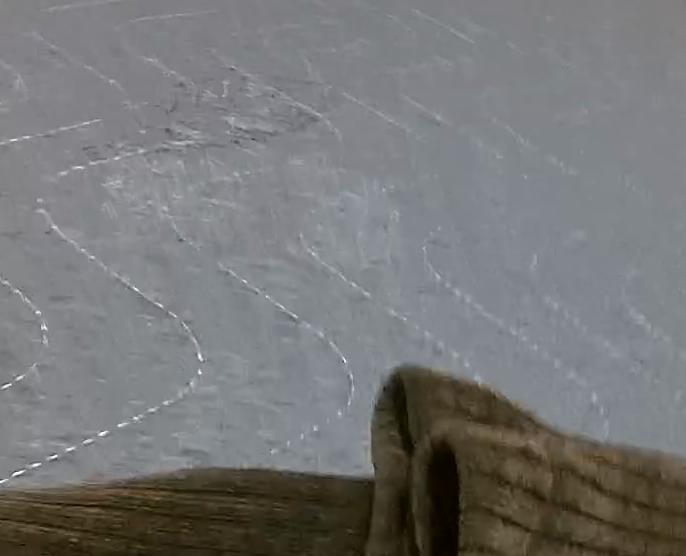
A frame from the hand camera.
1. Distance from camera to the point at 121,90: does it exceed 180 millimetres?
Yes
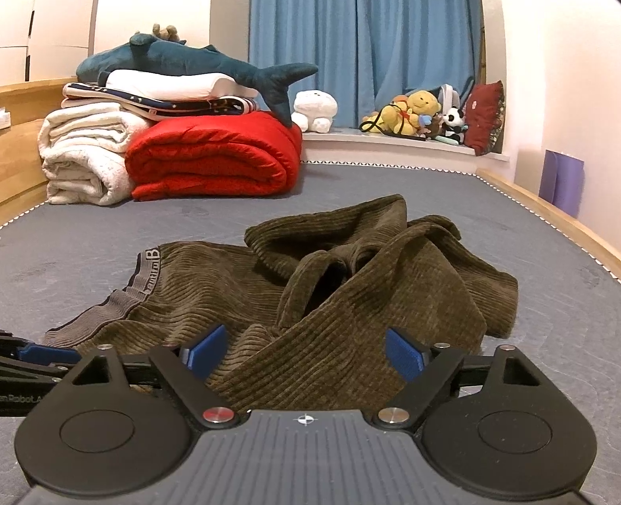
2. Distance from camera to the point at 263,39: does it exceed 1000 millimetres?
Yes
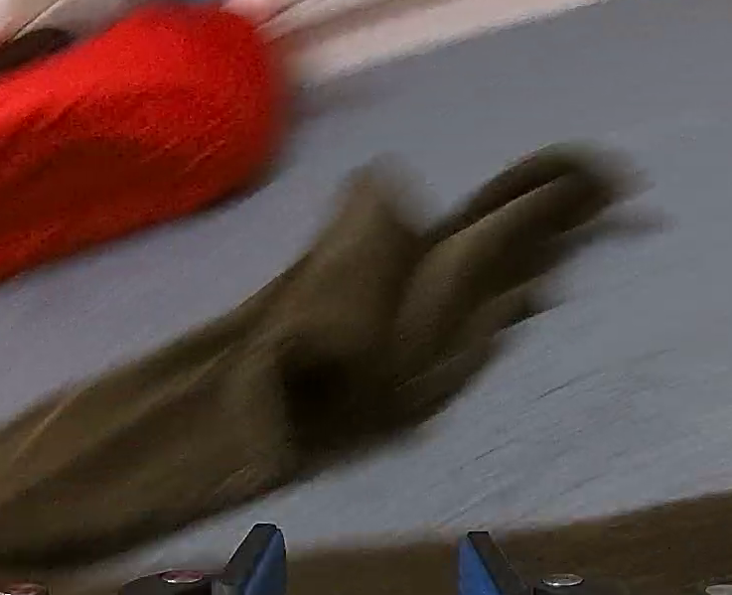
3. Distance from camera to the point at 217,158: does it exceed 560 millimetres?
Yes
